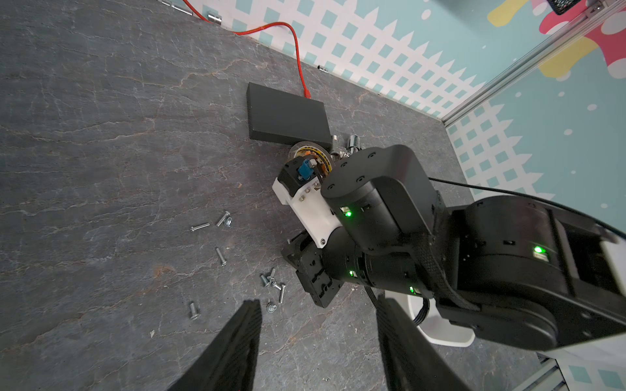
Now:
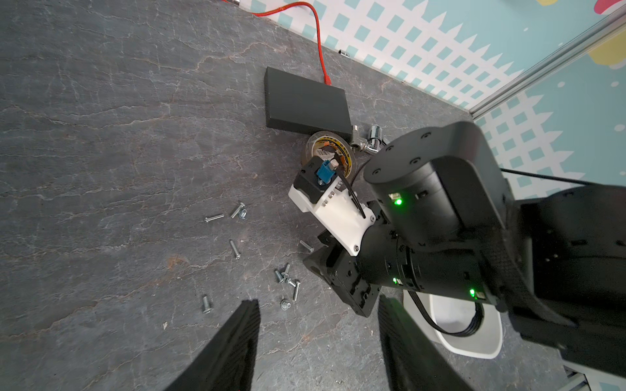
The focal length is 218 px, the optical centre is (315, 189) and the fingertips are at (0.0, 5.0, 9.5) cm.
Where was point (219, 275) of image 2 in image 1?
[205, 282]
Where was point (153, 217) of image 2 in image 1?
[139, 229]
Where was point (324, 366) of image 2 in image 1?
[311, 365]
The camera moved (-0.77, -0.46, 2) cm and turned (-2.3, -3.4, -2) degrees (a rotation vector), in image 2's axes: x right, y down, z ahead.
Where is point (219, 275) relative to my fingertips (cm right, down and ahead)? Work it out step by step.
Same point in image 1: (205, 282)
Lens distortion: small
Corrected for the turn = (205, 282) rotated by (2.3, 3.4, 2) degrees = (219, 266)
Disparity in y = 266 - 275 = -9 px, too small to triangulate
Estimated depth: about 25.8 cm
Right of the camera: about -11.4 cm
Down from the camera: about 9.5 cm
From the fingertips = (right, down, depth) - fingertips = (-11.4, 9.5, 25.8) - (0.0, 5.0, 9.5) = (-11.4, 4.5, 16.3) cm
Is that point where the fingertips would close? no
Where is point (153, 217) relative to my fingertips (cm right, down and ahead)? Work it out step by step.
Same point in image 1: (139, 229)
Lens distortion: small
Corrected for the turn = (139, 229) rotated by (2.3, 3.4, 2) degrees = (159, 213)
Disparity in x = 159 - 153 = 6 px, too small to triangulate
Estimated depth: about 25.0 cm
Right of the camera: about -18.6 cm
Down from the camera: about 3.0 cm
From the fingertips = (right, down, depth) - fingertips = (-18.6, 3.0, 25.0) - (0.0, 5.0, 9.5) = (-18.6, -2.0, 15.5) cm
Is that point where the fingertips would close? no
